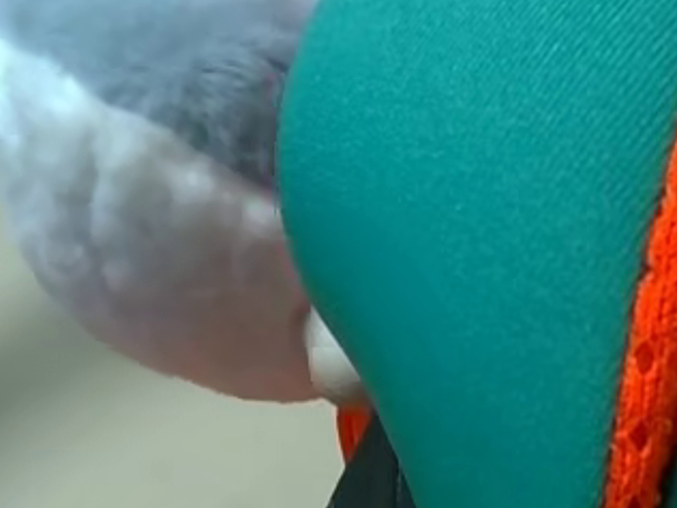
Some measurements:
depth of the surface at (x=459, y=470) Roughly 70 mm.
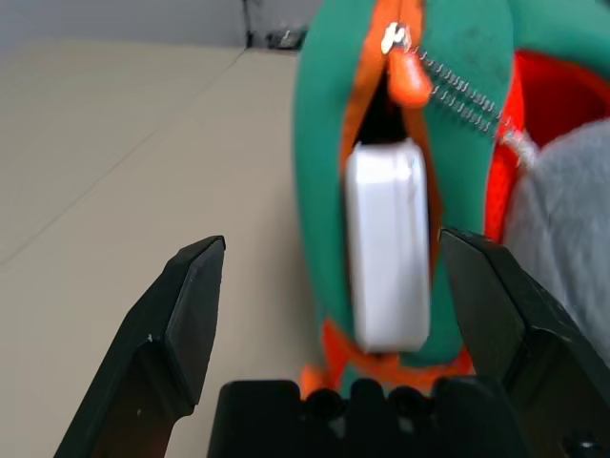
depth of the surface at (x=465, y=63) Roughly 144 mm.
